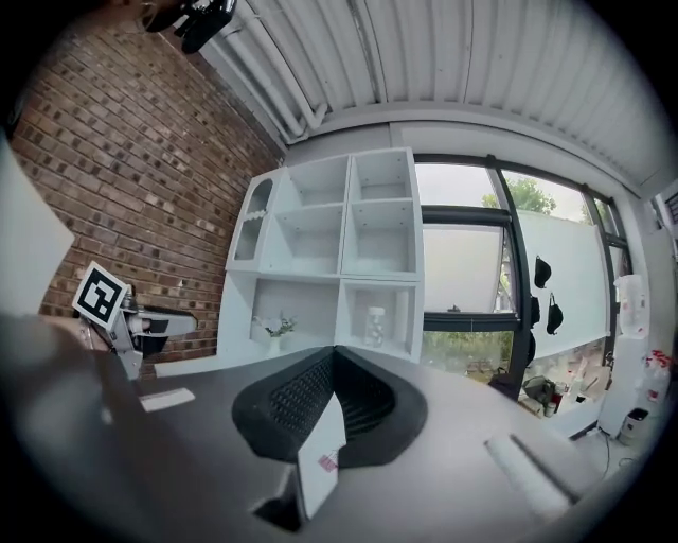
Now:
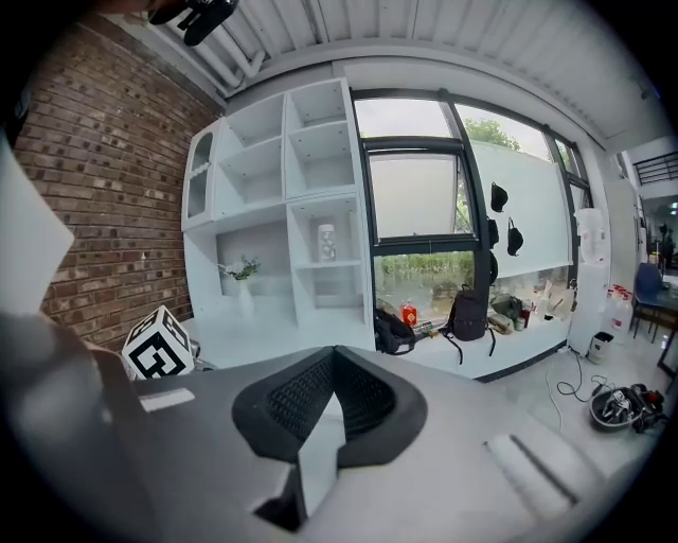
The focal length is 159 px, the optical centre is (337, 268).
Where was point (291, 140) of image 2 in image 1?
[353, 210]
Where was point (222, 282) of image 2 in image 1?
[253, 326]
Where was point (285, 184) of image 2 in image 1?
[342, 257]
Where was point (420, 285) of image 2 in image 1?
[456, 363]
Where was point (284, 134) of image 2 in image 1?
[347, 202]
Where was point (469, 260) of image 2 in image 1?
[508, 341]
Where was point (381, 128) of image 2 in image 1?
[433, 196]
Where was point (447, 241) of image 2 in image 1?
[489, 321]
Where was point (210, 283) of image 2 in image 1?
[240, 326]
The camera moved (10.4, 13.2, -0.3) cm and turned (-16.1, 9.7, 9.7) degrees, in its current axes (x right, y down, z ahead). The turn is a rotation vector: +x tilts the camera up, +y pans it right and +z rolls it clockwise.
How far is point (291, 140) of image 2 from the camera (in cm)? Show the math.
Match in image 1: (353, 210)
Lens distortion: too large to triangulate
Depth by eye ≈ 58.0 cm
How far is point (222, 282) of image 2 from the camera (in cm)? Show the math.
Match in image 1: (253, 326)
Lens distortion: too large to triangulate
Depth by eye ≈ 97.5 cm
